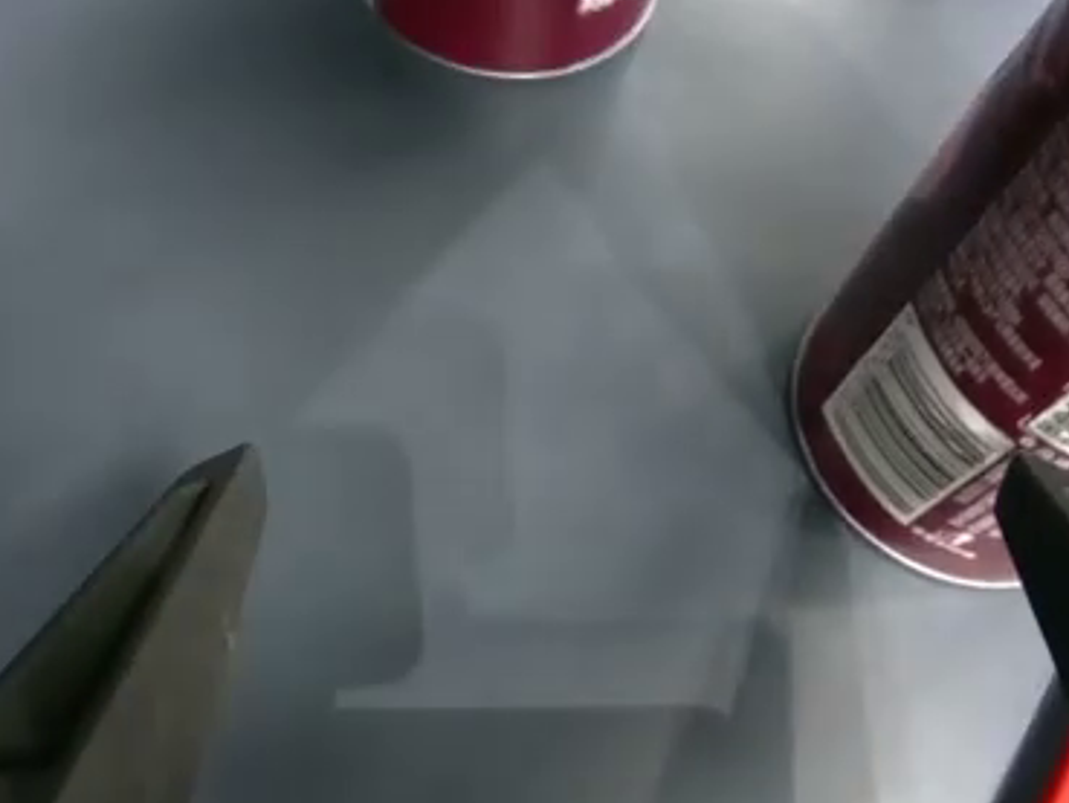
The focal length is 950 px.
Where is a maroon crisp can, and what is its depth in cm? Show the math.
Position in the image: (514, 33)
Edge pixels: (398, 33), (638, 33)
Size in the image = 638 - 398 = 240 px
Physical size ≈ 5.0 cm
Depth = focal length · physical size / size in the image = 950 · 5.0 / 240 = 19.8 cm
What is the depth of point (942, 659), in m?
0.159
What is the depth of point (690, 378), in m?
0.176
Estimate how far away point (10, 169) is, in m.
0.181
